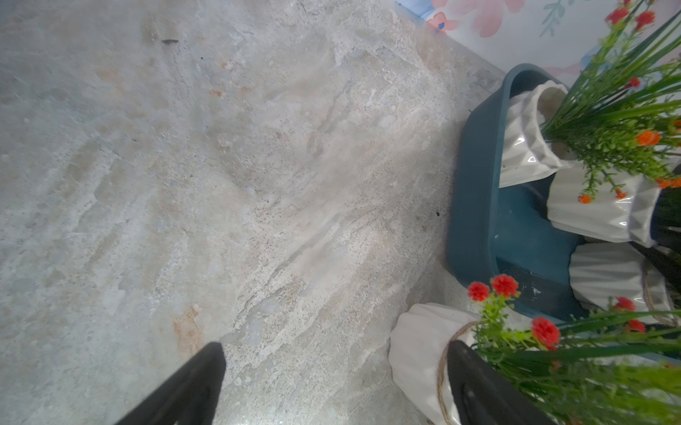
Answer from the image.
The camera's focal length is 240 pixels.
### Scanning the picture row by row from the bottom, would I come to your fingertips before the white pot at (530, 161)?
yes

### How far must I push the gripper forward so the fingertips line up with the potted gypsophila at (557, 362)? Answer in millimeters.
19 mm

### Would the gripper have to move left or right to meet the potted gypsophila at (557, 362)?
right

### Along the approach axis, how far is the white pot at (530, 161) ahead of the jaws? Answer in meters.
0.180 m

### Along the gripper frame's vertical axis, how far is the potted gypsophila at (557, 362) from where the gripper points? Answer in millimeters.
down by 37 mm

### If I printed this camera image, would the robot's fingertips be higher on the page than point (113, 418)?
yes

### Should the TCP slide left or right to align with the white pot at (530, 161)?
right

